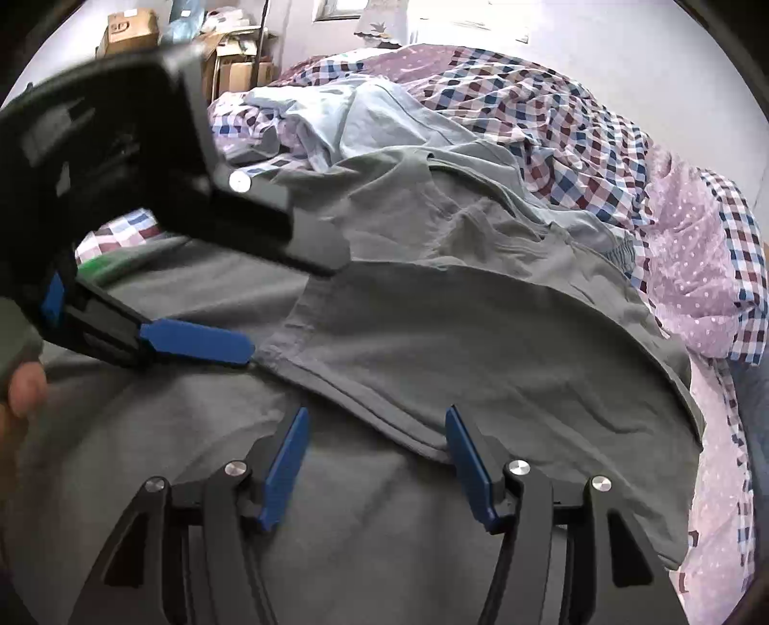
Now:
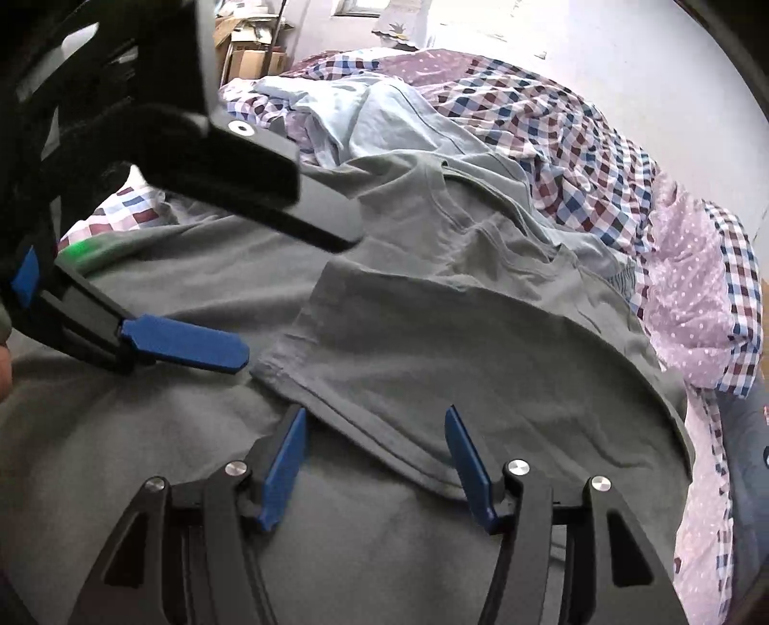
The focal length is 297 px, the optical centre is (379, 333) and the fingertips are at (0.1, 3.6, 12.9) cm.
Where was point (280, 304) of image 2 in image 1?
[278, 297]
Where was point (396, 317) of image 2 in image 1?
[385, 300]
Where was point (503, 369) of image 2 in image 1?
[491, 342]
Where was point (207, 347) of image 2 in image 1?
[217, 345]
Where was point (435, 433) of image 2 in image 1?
[424, 404]
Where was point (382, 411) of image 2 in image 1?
[374, 385]
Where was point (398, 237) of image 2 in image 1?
[387, 230]
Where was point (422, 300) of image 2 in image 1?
[409, 284]
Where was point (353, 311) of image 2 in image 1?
[345, 299]
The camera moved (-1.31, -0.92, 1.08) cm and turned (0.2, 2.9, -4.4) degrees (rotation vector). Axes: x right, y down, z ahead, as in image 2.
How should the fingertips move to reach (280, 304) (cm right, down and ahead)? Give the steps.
Same point in image 1: (278, 297)
Lens distortion: small
With the camera's turn undone = (278, 297) rotated by (-0.2, -2.9, 4.4) degrees = (264, 289)
Shift in x = 264 - 280 = -16 px
Pixels from centre = 264 - 379 = -115 px
Depth = (focal length · move right - pixels from centre · move ahead) / shift = (297 · (-1.31) - (-115) · 1.08) / (-16) = (-389.07 - (-124.2)) / (-16) = -264.87 / (-16) = 16.6 cm
Right of the camera ≈ -5.8 cm
Down from the camera ≈ -1.7 cm
From the fingertips = (right, down, depth) - fingertips = (-5.8, -1.7, 16.6) - (0.1, 3.6, 12.9) = (-5.9, -5.3, 3.7) cm
Between the fingers? no
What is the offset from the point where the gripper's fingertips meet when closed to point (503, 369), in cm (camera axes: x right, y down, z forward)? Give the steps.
Same point in image 1: (491, 342)
Lens distortion: too large to triangulate
Estimated depth ≈ 14.3 cm
Right of the camera ≈ 6.4 cm
Down from the camera ≈ 1.9 cm
From the fingertips = (right, down, depth) - fingertips = (6.4, 1.9, 14.3) - (0.1, 3.6, 12.9) = (6.3, -1.7, 1.4) cm
Between the fingers? no
